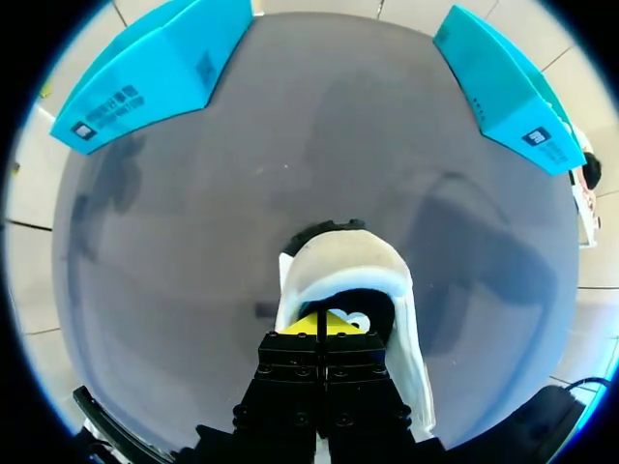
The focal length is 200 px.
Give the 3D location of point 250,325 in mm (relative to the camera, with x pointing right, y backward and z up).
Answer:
(-71, -177, -85)

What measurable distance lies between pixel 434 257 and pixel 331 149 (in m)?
0.160

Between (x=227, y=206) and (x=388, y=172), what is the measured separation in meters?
0.169

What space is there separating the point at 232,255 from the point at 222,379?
146mm

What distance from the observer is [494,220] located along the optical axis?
210mm

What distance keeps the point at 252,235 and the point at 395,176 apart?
0.517ft

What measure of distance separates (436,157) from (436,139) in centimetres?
2.9

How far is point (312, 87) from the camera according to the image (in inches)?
8.08

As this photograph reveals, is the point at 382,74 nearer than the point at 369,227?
No

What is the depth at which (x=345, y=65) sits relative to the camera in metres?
0.214

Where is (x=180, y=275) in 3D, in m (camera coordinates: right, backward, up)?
(-0.151, -0.175, -0.040)

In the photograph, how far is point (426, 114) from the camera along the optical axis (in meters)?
0.215

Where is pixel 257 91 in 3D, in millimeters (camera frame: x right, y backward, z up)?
(-83, -199, 186)

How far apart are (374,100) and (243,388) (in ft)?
1.243

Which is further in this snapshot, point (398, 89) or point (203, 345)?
point (398, 89)

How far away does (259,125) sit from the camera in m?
0.195

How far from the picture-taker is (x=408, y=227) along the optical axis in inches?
7.77

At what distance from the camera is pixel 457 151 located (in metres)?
0.214

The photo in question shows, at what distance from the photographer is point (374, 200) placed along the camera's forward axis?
197 mm

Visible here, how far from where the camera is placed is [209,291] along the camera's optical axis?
0.580 ft

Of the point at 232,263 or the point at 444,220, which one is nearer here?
the point at 232,263
